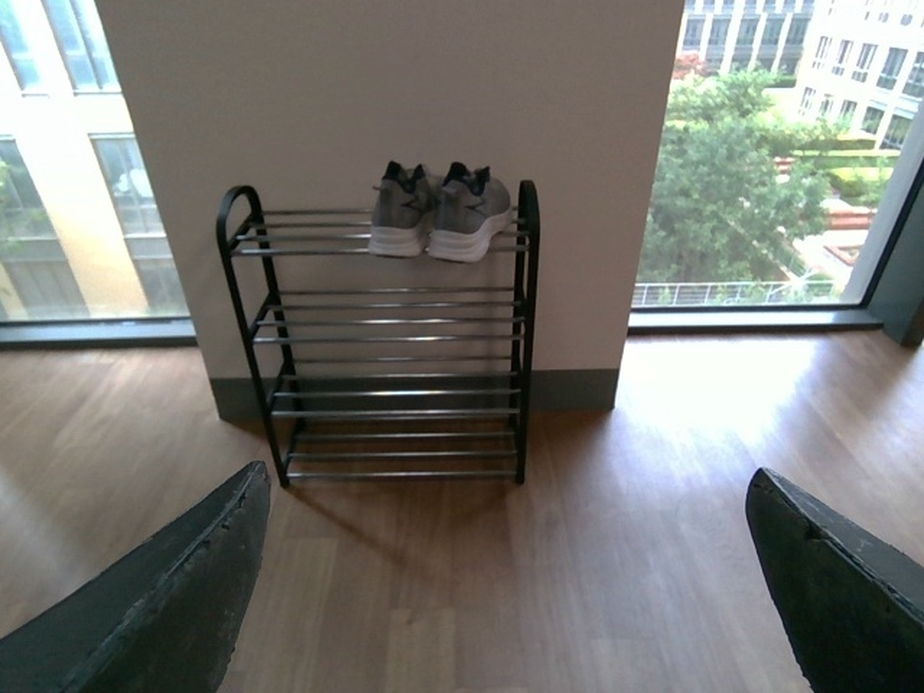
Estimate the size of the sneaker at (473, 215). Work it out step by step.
True size ≈ 14.4 cm
Edges: (463, 262), (484, 167)
Apparent size = √((484 - 463)² + (262 - 167)²) = 97 px
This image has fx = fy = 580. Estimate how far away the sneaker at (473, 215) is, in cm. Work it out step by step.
Distance = focal length · true size / apparent size = 580 · 14.4 / 97 = 86.1 cm
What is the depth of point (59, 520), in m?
1.041
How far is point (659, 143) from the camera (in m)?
0.963
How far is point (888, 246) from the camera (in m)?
1.569
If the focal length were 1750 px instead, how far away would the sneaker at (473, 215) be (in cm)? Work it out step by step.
Distance = focal length · true size / apparent size = 1750 · 14.4 / 97 = 259.8 cm
